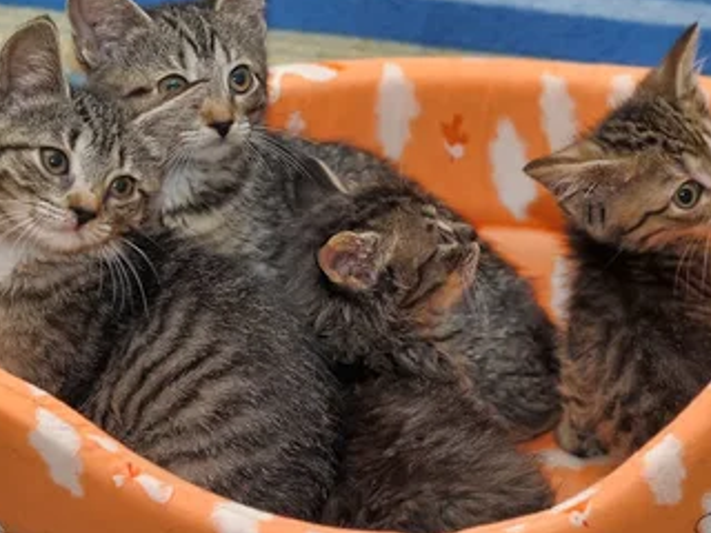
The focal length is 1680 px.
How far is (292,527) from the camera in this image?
2.25 m

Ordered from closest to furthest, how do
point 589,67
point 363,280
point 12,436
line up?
point 12,436 → point 363,280 → point 589,67

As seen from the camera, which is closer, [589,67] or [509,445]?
[509,445]

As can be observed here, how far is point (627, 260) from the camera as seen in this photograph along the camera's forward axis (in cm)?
312

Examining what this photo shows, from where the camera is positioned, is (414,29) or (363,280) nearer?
(363,280)

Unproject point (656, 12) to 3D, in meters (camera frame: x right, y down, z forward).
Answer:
(0.69, -0.58, 3.82)

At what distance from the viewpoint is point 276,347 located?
2652mm

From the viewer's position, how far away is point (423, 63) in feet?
11.8

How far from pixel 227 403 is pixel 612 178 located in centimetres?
88

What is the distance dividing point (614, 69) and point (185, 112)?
3.45 ft

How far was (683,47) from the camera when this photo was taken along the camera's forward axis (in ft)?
10.3

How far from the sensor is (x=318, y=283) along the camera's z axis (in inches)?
115

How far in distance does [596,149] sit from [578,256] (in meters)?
0.22

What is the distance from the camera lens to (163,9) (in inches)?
127

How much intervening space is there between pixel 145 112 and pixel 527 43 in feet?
4.17

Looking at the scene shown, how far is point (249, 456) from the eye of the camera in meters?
2.57

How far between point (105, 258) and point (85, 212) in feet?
0.41

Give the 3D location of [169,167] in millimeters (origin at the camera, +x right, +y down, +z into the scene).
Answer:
(-333, -177, 3008)

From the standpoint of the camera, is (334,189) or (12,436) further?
(334,189)

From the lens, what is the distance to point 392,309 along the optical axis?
2923mm

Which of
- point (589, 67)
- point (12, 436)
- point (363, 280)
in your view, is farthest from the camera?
point (589, 67)

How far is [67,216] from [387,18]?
1.39 metres

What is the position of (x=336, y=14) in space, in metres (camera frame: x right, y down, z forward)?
(-0.04, -0.58, 3.87)
